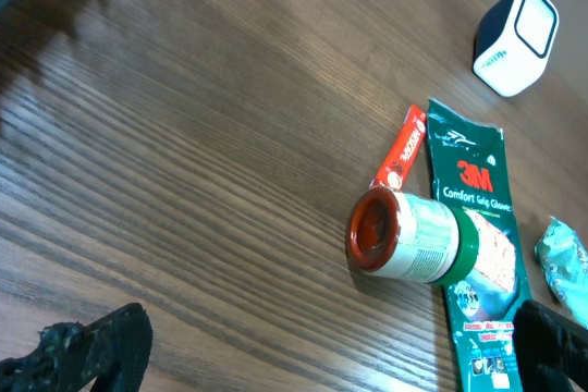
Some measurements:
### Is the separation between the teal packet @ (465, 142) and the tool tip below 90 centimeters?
yes

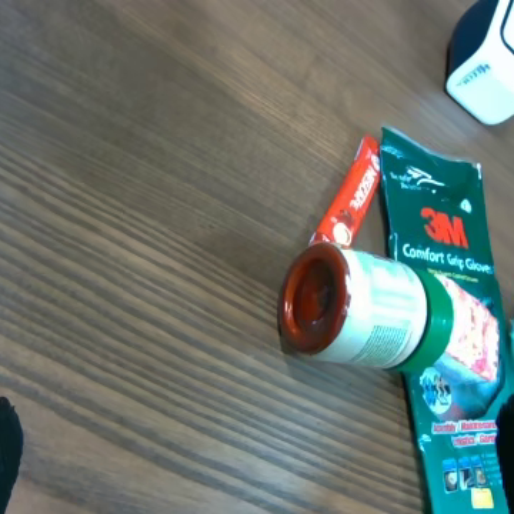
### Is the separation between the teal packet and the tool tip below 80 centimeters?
yes

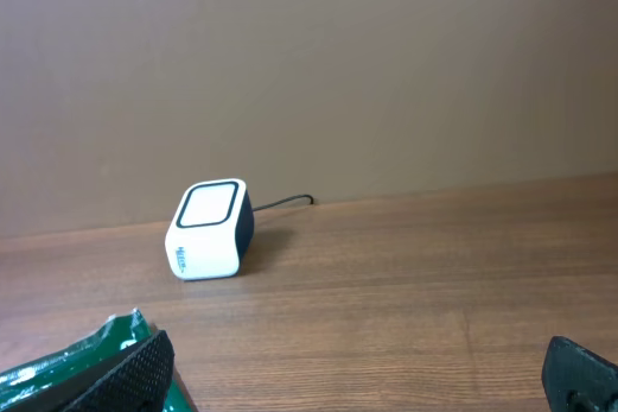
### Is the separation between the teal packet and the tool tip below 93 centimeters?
yes

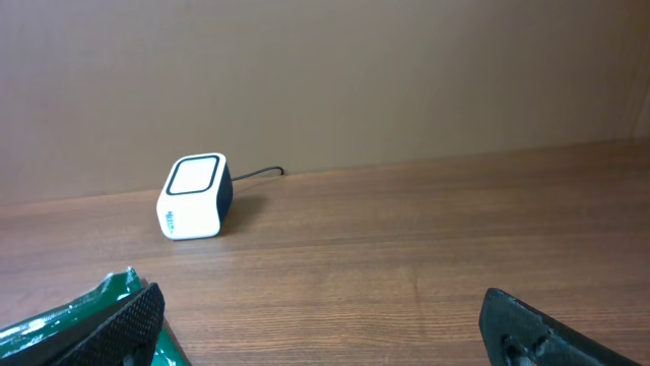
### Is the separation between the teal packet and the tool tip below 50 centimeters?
yes

